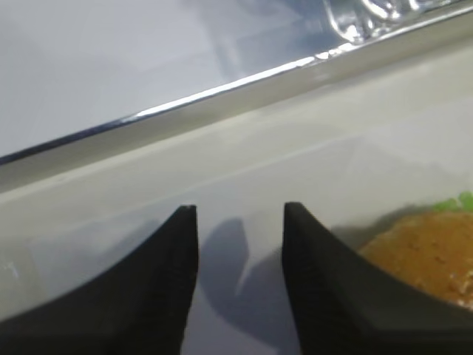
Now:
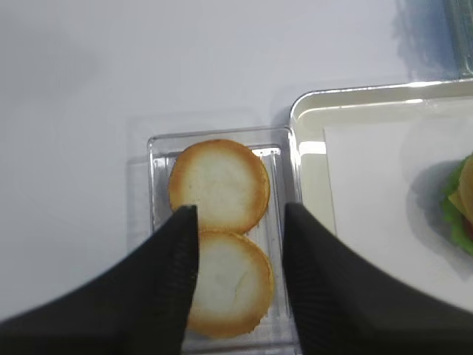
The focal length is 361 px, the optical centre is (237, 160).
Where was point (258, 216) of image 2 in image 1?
out of view
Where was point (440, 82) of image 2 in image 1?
[280, 74]
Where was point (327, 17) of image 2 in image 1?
out of view
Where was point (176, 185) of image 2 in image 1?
out of view
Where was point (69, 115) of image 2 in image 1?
out of view
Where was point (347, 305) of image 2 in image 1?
on the gripper
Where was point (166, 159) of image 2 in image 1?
out of view
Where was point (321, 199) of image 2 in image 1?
out of view
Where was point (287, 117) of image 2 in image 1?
out of view
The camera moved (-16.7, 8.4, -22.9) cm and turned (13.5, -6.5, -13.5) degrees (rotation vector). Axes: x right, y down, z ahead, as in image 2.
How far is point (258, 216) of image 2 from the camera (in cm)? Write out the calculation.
Same point in image 1: out of view, so can't triangulate
Depth ≈ 34.0 cm
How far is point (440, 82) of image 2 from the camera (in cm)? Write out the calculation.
Same point in image 1: (280, 74)
Lens distortion: small
Corrected for the turn = (280, 74) rotated by (-13.5, 6.5, 13.5) degrees = (330, 176)
Parallax in x = 330 - 440 = -110 px
Pixels from centre = 330 - 237 = 93 px
Depth = (focal length * move right - pixels from centre * move ahead) / parallax = (361 * (-16.7) - 93 * (-22.9)) / (-110) = (-6028.7 - (-2129.7)) / (-110) = -3899 / (-110) = 35.4 cm
